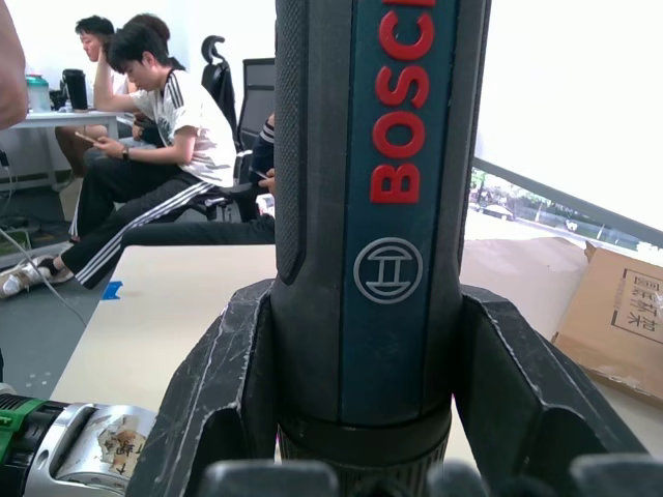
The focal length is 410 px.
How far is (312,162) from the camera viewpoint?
0.064 m

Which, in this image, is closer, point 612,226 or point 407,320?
point 407,320

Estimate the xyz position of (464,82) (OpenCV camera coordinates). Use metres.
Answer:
(0.020, -0.025, 0.062)

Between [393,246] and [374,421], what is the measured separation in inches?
1.33

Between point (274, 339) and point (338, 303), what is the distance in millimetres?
18

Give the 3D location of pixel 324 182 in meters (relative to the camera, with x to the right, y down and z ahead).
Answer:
(-0.001, -0.010, 0.064)

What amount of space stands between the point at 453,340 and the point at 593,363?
1.408 feet

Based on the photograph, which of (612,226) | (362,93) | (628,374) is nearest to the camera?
(362,93)

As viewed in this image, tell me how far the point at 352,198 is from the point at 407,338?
0.027m

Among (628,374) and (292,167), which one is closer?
(292,167)

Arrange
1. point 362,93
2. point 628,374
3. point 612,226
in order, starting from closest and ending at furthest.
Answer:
point 362,93 → point 628,374 → point 612,226

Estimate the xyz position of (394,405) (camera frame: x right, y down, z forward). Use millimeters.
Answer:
(11, 30, 75)

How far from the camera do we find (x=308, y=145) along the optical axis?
0.064 metres

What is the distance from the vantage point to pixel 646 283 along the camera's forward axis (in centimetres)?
59.5

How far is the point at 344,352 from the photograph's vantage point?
7.1 centimetres

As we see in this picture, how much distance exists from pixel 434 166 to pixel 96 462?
0.821 ft

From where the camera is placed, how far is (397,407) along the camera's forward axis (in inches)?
2.96

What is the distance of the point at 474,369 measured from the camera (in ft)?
0.242

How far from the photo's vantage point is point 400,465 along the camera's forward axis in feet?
0.256

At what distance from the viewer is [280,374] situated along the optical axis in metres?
0.080

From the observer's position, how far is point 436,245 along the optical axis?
68 millimetres

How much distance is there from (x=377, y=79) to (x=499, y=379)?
5.1cm

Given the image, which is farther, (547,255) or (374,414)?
(547,255)
